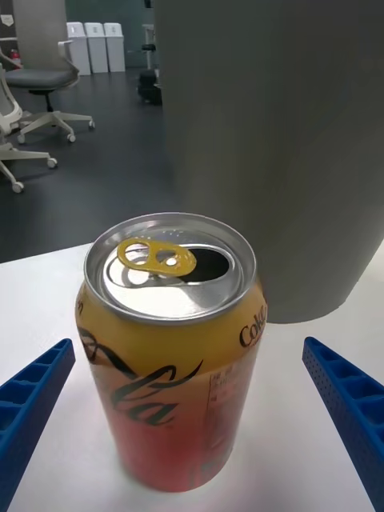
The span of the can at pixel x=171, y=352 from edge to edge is 5.8 centimetres.
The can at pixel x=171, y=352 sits 8.5 centimetres from the camera.
